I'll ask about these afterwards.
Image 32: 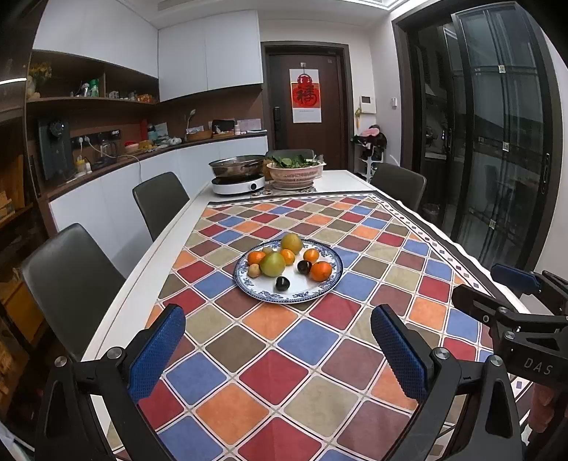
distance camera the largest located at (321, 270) about 40.4 centimeters
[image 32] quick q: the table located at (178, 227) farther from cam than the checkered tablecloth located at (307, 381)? yes
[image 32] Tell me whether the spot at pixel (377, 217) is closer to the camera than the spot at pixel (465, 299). no
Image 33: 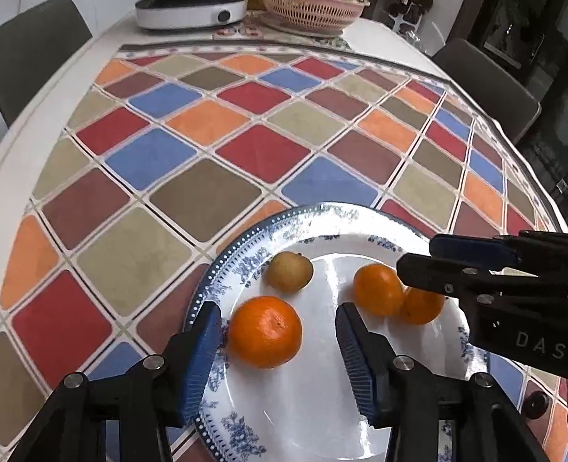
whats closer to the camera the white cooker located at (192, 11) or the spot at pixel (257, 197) the spot at pixel (257, 197)
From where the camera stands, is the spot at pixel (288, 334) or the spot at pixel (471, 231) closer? the spot at pixel (288, 334)
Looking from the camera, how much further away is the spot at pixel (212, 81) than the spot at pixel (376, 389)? about 25.5 centimeters
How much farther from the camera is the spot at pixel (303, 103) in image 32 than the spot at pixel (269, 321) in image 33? 212.9 centimeters
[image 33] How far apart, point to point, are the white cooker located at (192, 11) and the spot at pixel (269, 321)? about 53.9 centimeters
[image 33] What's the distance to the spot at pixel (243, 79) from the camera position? about 33.9 centimeters
